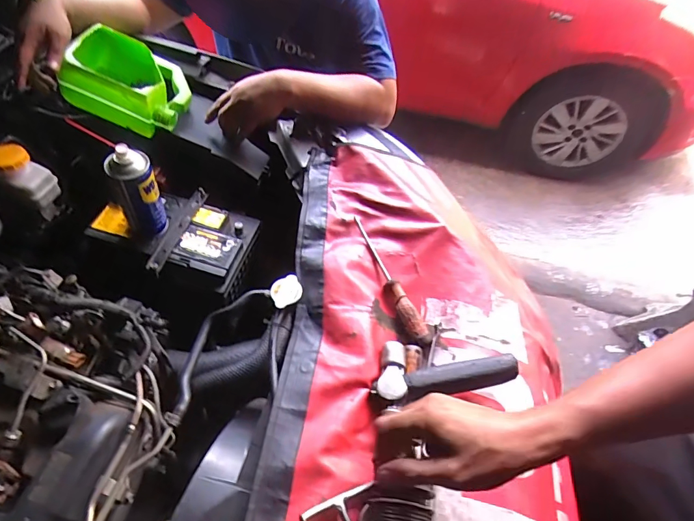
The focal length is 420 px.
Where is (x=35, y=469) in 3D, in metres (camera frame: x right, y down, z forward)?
(-0.361, 0.242, 0.465)

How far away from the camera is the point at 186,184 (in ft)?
2.522

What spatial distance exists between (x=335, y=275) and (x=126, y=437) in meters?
0.340

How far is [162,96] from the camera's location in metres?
0.710

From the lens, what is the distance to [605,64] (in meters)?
2.391

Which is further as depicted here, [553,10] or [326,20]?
[553,10]

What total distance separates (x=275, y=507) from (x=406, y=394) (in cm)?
19.4

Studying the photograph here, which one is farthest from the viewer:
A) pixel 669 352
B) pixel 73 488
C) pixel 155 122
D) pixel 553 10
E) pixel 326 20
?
pixel 553 10

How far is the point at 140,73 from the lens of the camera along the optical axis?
77.9 cm

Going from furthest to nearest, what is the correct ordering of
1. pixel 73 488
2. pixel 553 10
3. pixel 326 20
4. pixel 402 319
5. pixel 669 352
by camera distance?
1. pixel 553 10
2. pixel 326 20
3. pixel 402 319
4. pixel 73 488
5. pixel 669 352

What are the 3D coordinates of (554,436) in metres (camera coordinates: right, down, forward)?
(0.167, 0.143, 0.358)

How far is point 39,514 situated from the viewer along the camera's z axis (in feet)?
1.358

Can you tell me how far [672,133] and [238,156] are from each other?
2.381m

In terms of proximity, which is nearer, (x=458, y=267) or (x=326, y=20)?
(x=458, y=267)

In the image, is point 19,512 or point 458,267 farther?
point 458,267

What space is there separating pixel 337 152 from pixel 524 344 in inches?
17.25

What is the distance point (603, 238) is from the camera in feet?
7.752

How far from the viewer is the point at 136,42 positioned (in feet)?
2.367

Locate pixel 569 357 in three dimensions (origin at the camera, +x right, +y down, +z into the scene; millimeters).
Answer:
(910, 398, 1819)

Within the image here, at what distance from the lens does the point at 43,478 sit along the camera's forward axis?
43.4cm

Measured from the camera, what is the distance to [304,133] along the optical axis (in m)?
0.796

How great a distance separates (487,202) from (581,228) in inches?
19.68

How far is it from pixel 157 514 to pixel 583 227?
238.5cm
